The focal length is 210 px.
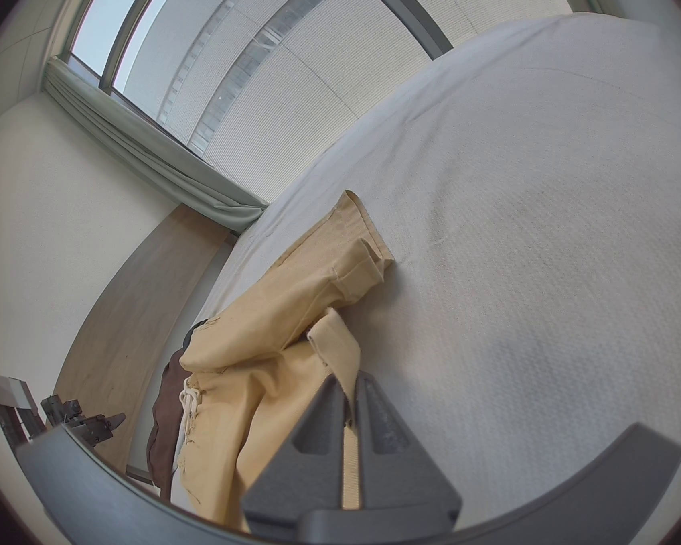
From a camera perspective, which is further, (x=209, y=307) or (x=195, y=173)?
(x=195, y=173)

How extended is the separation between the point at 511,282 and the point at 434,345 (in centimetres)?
4.9

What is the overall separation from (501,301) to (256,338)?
162mm

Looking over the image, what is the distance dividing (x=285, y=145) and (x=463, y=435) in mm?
1303

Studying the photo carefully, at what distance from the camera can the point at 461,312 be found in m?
0.094

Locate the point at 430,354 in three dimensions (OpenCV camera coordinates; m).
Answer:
(0.045, 0.042, 0.095)

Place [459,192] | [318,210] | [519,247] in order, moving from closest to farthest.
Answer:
[519,247] < [459,192] < [318,210]

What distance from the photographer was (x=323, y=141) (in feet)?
3.386

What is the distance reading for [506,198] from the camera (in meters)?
0.103

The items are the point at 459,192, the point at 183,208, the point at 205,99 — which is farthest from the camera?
the point at 183,208

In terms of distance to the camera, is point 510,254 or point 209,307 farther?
point 209,307

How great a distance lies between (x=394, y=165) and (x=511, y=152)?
0.153 meters

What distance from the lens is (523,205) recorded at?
0.298 feet

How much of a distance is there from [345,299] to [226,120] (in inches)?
52.47

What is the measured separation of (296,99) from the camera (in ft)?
2.848

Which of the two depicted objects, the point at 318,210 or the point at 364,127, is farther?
the point at 364,127

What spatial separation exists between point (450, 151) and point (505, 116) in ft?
0.227

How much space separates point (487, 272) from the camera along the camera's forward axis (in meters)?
0.093

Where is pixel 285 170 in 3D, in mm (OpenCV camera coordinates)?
(-333, -604, 1139)

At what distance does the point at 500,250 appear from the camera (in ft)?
0.303

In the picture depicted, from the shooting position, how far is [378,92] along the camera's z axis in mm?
837

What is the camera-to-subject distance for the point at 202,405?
26.8 cm

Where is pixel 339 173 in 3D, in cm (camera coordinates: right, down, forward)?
(-0.2, -21.3, 41.9)
